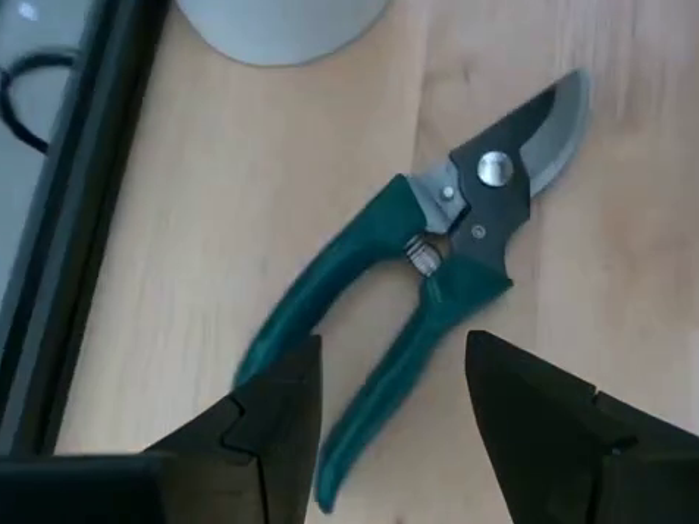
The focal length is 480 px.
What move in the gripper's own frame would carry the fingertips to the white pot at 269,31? 3.8 cm left; 7.7 cm up; 9.2 cm forward
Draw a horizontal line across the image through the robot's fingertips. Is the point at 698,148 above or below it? above
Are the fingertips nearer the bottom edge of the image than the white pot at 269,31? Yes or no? yes
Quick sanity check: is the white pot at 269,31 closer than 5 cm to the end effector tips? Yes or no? no
